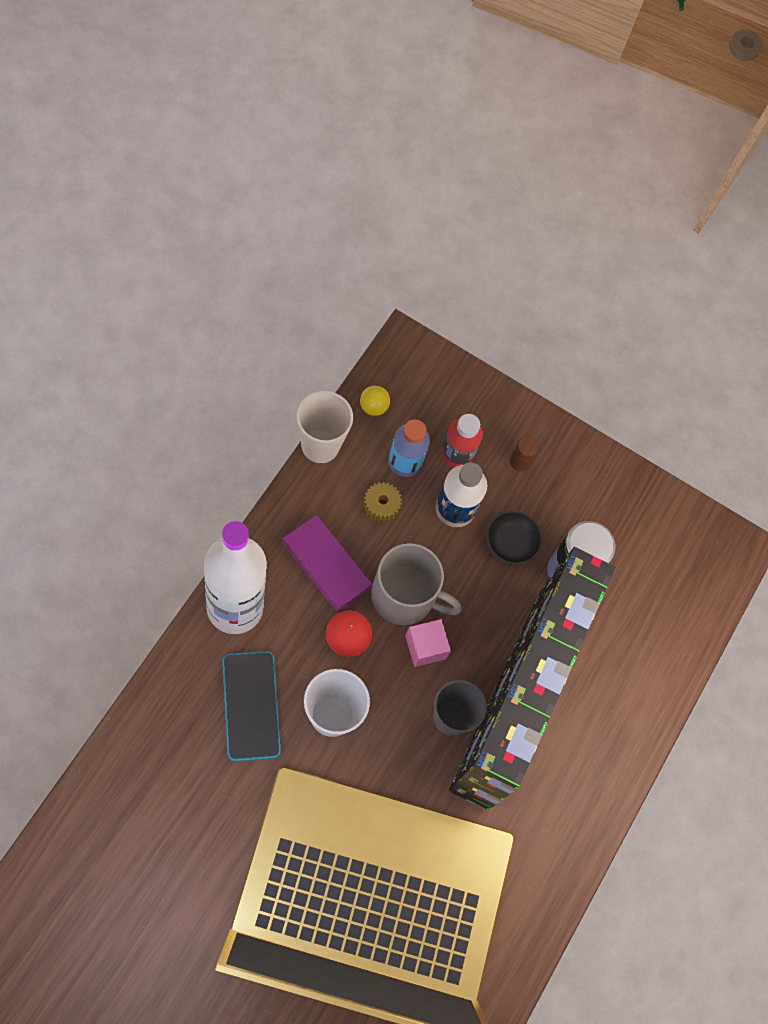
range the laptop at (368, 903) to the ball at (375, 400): 2.2 ft
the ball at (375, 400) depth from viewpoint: 6.1 ft
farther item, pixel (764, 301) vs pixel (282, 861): Pixel (764, 301)
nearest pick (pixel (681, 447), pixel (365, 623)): Pixel (365, 623)
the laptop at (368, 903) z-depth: 5.5 ft
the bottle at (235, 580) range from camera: 5.2 ft
